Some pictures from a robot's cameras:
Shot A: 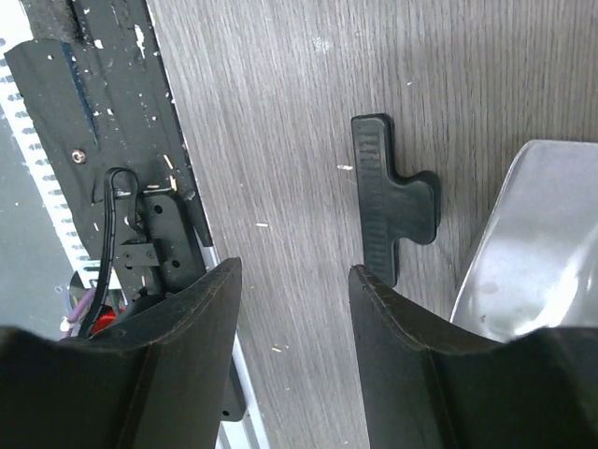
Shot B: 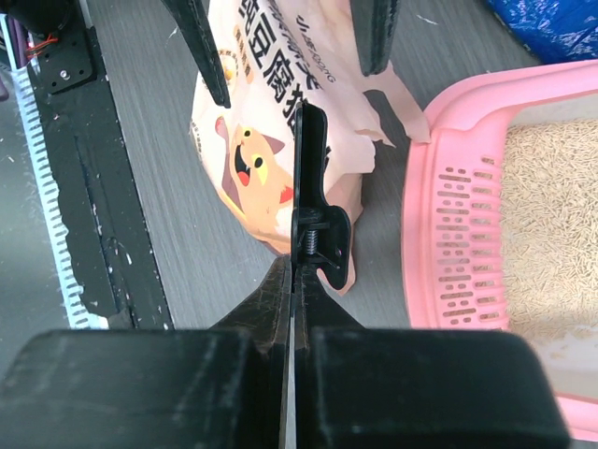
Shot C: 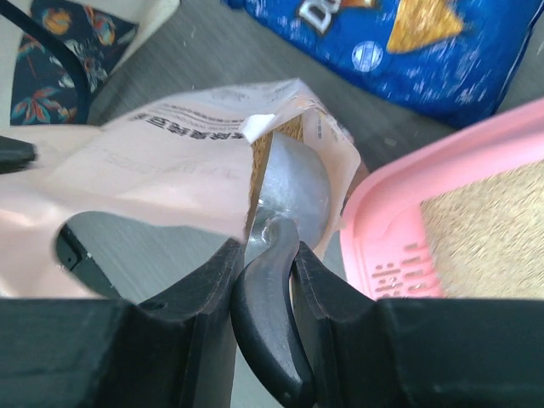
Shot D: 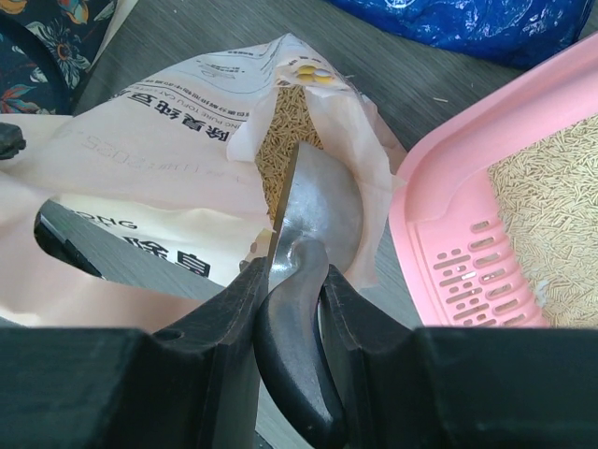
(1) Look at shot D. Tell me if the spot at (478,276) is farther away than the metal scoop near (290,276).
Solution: Yes.
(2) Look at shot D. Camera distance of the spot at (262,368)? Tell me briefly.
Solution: The depth is 9.2 cm.
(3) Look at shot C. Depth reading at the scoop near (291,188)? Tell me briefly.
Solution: It's about 17.1 cm away.
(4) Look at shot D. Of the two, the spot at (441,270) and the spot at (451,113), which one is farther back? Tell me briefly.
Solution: The more distant is the spot at (451,113).
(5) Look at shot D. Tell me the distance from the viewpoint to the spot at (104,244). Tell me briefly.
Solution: Somewhere near 46.3 cm.
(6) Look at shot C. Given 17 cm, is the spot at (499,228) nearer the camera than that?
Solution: No.
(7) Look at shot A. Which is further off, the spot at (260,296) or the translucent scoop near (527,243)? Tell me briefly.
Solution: The spot at (260,296) is the farther one.
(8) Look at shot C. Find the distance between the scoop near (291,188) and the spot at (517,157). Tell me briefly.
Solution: It's about 16.8 cm.
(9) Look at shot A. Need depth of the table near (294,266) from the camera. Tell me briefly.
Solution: 24.2 cm, roughly.
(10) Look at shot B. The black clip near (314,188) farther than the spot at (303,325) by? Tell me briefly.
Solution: Something like 6.5 cm.
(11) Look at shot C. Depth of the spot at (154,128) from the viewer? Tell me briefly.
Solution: The spot at (154,128) sits about 19.3 cm away.
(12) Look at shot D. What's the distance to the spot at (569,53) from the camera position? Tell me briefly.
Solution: Estimated at 21.7 cm.
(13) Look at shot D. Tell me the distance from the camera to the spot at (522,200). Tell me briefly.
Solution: Roughly 30.9 cm from the viewpoint.
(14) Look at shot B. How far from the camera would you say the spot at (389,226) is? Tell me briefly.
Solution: The spot at (389,226) sits about 38.3 cm away.
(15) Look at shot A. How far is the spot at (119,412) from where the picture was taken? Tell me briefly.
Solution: Roughly 5.7 cm.
